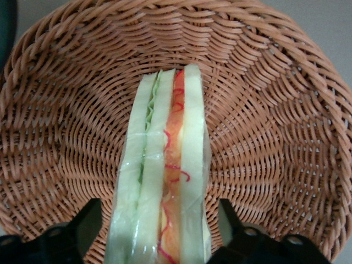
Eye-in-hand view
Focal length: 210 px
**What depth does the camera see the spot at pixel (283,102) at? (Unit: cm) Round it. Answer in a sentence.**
Along the camera's viewing axis, the spot at pixel (283,102) is 16 cm out.

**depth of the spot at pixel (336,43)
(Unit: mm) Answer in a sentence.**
The distance from the camera to the spot at pixel (336,43) is 176 mm.

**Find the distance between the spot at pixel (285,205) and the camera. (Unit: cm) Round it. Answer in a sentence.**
From where the picture was taken, the spot at pixel (285,205) is about 20 cm away.

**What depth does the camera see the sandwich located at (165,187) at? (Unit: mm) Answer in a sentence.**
Along the camera's viewing axis, the sandwich located at (165,187) is 115 mm out.

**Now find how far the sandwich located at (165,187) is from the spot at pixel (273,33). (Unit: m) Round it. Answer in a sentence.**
Going straight from the spot at pixel (273,33) to the sandwich located at (165,187) covers 0.11 m.

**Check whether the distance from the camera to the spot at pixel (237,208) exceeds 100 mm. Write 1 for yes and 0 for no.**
1

